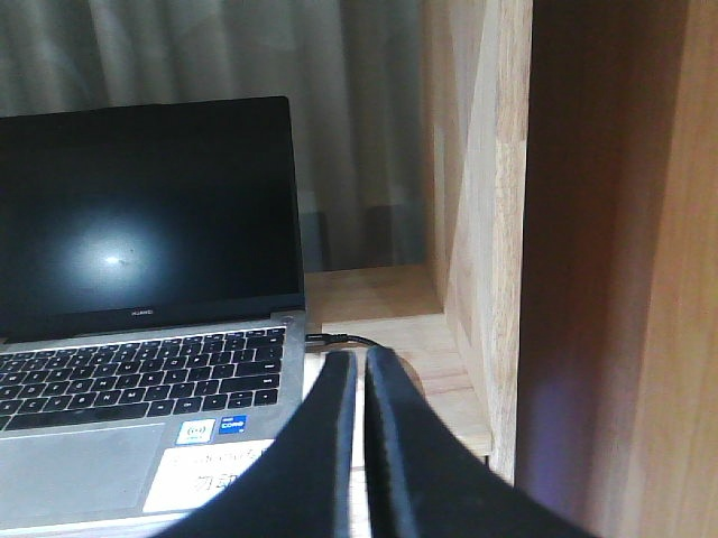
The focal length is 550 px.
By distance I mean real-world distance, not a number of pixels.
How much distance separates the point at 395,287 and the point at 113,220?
29.7 centimetres

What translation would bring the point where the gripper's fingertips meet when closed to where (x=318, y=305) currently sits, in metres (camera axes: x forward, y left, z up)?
(0.465, 0.045, -0.026)

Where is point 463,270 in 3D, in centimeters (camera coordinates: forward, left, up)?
(42.4, -7.9, -1.4)

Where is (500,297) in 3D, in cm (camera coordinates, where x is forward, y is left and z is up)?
(34.2, -8.7, -2.8)

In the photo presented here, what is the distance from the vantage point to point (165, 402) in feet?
1.40

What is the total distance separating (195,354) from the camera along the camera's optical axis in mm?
488

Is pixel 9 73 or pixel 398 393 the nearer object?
pixel 398 393

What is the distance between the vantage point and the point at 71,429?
16.06 inches

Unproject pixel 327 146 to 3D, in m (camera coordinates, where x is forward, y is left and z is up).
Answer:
(0.720, 0.044, 0.139)

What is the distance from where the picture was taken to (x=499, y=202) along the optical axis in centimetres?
31.7

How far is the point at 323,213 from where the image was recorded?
29.22 inches

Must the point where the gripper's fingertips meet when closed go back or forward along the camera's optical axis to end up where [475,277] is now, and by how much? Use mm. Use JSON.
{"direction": "forward", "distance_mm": 264}

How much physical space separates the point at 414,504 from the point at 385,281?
1.860 feet

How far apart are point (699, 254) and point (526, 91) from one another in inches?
6.28

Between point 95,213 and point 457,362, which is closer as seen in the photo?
point 457,362

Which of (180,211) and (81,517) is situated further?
(180,211)

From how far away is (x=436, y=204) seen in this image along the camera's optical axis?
52.9 centimetres

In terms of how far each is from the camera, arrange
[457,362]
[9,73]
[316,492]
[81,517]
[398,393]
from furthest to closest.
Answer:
[9,73], [457,362], [81,517], [398,393], [316,492]

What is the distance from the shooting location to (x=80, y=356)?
0.50 metres

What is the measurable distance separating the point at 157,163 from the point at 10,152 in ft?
0.48

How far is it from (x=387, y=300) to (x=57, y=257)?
0.33m

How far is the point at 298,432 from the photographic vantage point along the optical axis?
81mm

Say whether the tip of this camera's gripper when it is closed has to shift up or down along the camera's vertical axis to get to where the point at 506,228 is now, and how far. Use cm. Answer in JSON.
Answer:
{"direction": "up", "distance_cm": 4.4}

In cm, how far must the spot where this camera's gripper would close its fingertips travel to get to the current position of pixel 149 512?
27.9

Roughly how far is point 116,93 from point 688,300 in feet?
2.04

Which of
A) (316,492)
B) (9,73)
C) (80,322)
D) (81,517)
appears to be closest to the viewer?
(316,492)

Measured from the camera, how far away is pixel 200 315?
0.54 meters
